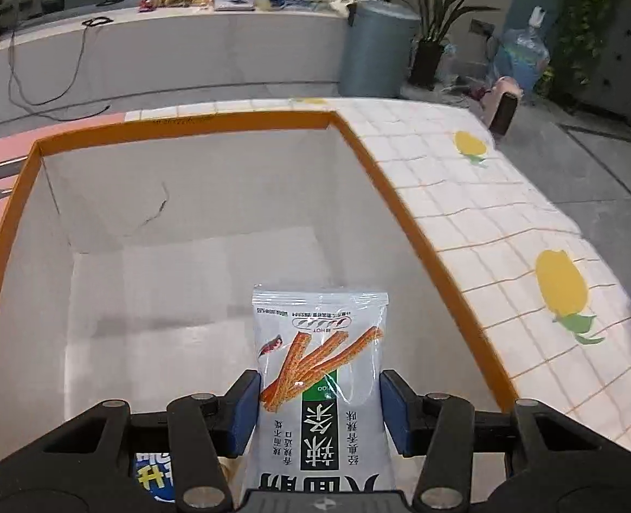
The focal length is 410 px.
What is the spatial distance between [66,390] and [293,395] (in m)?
0.181

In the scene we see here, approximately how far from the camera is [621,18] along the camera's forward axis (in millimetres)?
1548

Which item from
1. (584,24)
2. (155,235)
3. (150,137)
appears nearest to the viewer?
(150,137)

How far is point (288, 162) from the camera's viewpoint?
0.985 ft

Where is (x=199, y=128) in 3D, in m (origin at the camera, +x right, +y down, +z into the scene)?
(-0.078, -0.087, 0.258)

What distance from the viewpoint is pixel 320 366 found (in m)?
0.134

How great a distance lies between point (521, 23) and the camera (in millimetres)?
1796

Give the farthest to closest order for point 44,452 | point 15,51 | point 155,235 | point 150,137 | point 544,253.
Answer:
point 15,51, point 544,253, point 155,235, point 150,137, point 44,452

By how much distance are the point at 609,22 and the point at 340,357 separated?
2.599 meters

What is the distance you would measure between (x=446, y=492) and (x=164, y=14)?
1529 millimetres

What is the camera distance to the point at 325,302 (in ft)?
0.488

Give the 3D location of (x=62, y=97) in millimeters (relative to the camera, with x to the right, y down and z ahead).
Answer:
(-918, -594, 1184)

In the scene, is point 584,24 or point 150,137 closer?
point 150,137

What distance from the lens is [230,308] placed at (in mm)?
282

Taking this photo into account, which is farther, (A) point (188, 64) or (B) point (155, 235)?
(A) point (188, 64)

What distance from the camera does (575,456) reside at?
0.191 ft

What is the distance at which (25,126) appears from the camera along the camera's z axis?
1.134 metres

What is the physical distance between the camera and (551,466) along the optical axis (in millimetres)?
57

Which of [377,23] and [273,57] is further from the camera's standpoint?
[273,57]

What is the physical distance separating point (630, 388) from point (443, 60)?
1.773 meters

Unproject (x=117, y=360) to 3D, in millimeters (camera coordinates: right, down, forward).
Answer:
(-130, 66, 237)

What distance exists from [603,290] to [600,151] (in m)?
1.982

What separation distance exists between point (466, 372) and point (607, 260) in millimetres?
1286
